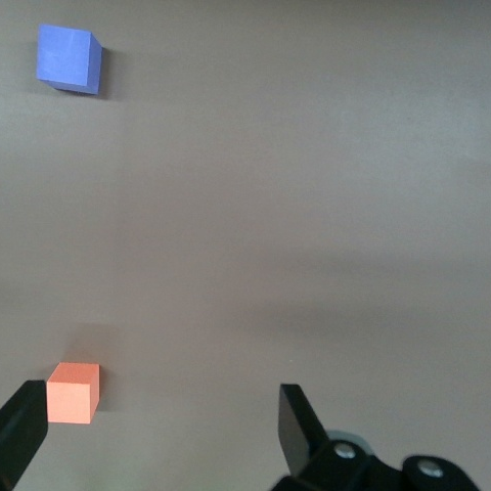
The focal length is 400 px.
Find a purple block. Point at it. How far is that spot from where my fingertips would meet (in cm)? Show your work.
Where the fingertips would meet: pixel (166, 391), depth: about 16.4 cm
Purple block: pixel (69, 58), depth: about 45.8 cm
Ahead = object depth - fingertip depth = 45.8 - 16.4 = 29.4 cm
Right of the fingertips: about -13.3 cm
Down from the fingertips: about -27.9 cm
Total distance = sqrt(ahead^2 + right^2 + down^2) = sqrt(29.4^2 + (-13.3)^2 + (-27.9)^2) = 42.7 cm
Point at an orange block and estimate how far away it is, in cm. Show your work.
Location: (74, 393)
Edge pixels: (73, 363), (73, 422)
Apparent size = 422 - 363 = 59 px
Physical size: about 8.3 cm
Distance from the camera = focal length * physical size / apparent size = 400 * 8.3 / 59 = 56.3 cm
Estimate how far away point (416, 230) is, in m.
0.56
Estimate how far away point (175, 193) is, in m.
0.55
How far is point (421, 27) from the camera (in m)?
0.51
